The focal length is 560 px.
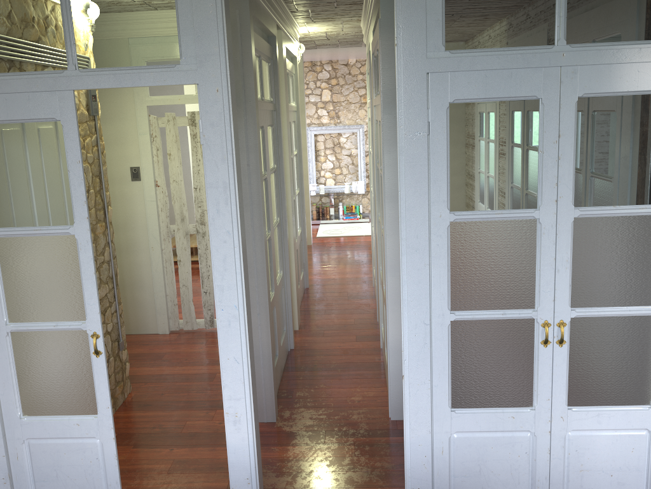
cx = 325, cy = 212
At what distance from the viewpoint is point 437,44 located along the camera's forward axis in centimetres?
220

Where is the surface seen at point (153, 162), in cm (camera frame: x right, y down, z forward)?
(-160, -47, 522)

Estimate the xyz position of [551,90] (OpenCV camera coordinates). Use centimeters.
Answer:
(89, -48, 221)

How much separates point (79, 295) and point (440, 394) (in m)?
1.64

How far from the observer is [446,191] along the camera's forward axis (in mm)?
2301

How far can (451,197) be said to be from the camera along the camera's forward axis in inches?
91.4

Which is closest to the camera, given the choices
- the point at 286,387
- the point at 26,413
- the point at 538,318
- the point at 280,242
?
the point at 538,318

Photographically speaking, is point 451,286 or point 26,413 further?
point 26,413

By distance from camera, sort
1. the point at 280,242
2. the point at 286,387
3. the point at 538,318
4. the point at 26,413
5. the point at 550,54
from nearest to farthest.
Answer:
the point at 550,54, the point at 538,318, the point at 26,413, the point at 286,387, the point at 280,242

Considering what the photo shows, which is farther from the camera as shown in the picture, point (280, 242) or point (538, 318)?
point (280, 242)

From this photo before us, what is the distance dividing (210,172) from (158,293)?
342 centimetres

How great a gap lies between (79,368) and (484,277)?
184 centimetres

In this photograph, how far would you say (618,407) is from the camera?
244 cm

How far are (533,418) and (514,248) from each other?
0.77 meters

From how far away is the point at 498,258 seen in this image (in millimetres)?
2357

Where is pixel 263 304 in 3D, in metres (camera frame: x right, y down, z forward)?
(-0.40, 0.59, 3.67)

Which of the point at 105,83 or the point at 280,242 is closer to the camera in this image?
the point at 105,83

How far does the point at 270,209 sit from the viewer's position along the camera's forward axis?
418 cm

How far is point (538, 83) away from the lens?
221 cm

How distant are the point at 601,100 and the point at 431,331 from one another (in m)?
1.17

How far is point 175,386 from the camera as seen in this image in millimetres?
4387

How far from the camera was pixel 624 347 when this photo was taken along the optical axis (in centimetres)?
240

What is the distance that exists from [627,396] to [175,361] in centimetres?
357
